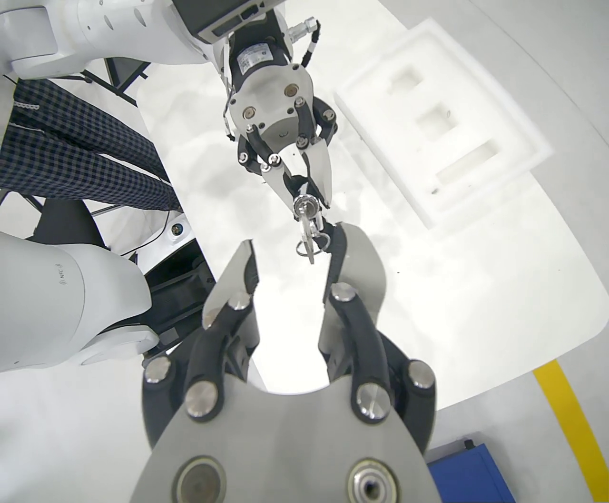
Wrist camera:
For my lab report, what is the width of the white foam tray near (449, 135) (centimeters)? -> Somewhere near 21.4 cm.
